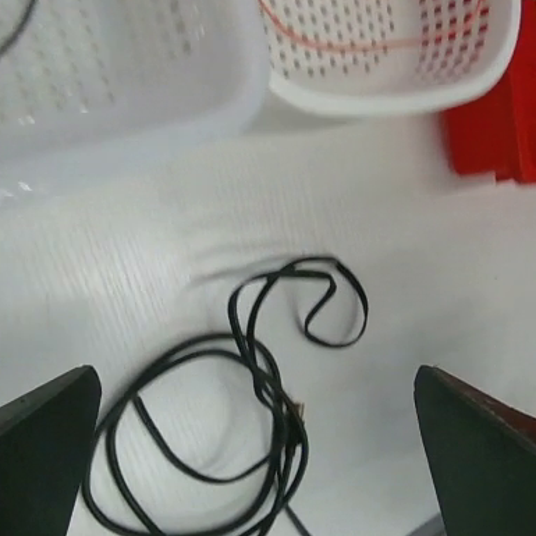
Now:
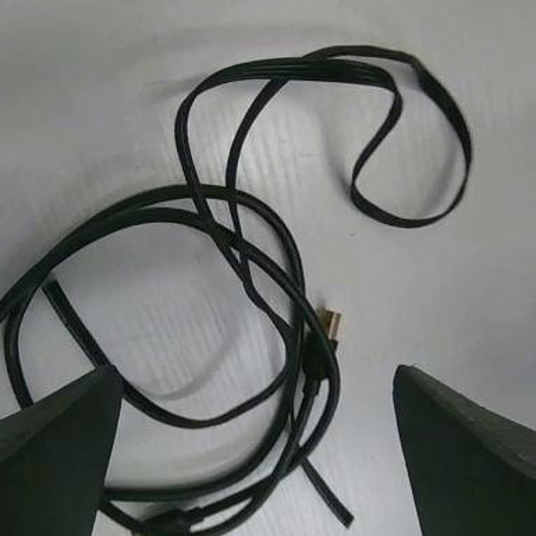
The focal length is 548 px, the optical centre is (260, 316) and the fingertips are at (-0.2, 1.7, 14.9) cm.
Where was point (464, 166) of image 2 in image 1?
[364, 313]
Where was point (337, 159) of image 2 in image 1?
[297, 315]
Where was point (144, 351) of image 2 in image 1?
[188, 437]
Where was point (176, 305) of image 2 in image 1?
[207, 406]
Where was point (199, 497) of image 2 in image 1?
[225, 535]
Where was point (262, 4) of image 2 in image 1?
[250, 232]
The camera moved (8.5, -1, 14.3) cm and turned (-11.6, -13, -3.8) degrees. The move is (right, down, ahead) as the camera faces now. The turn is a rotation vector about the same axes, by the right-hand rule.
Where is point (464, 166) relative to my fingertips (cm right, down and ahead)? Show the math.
Same point in image 1: (364, 313)
Lens distortion: small
With the camera's turn undone = (364, 313) rotated by (11.6, 13, 3.8) degrees = (509, 208)
Parallax in x = 509 - 464 = 45 px
Pixels from centre = 509 - 260 = 249 px
Depth = (focal length × move right - pixels from centre × move ahead) / parallax = (548 × 8.5 - 249 × 14.3) / 45 = (4658 - 3560.7) / 45 = 1097.3 / 45 = 24.4 cm
Right of the camera = (x - centre x) × depth / focal length = (464 - 260) × 24.4 / 548 = 9.1 cm
Down from the camera = (y - centre y) × depth / focal length = (166 - 316) × 24.4 / 548 = -6.7 cm
Offset = (right, down, depth) - fingertips = (9.1, -6.7, 24.4) - (-0.2, 1.7, 14.9) = (9.3, -8.4, 9.5) cm
Would the fingertips close on that exact spot? no
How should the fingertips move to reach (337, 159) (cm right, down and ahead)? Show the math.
Same point in image 1: (297, 315)
Lens distortion: small
With the camera's turn undone = (297, 315) rotated by (11.6, 13, 3.8) degrees = (433, 207)
Parallax in x = 433 - 337 = 96 px
Pixels from centre = 433 - 260 = 173 px
Depth = (focal length × move right - pixels from centre × move ahead) / parallax = (548 × 8.5 - 173 × 14.3) / 96 = (4658 - 2473.9) / 96 = 2184.1 / 96 = 22.8 cm
Right of the camera = (x - centre x) × depth / focal length = (337 - 260) × 22.8 / 548 = 3.2 cm
Down from the camera = (y - centre y) × depth / focal length = (159 - 316) × 22.8 / 548 = -6.5 cm
Offset = (right, down, depth) - fingertips = (3.2, -6.5, 22.8) - (-0.2, 1.7, 14.9) = (3.4, -8.2, 7.9) cm
Would the fingertips close on that exact spot? no
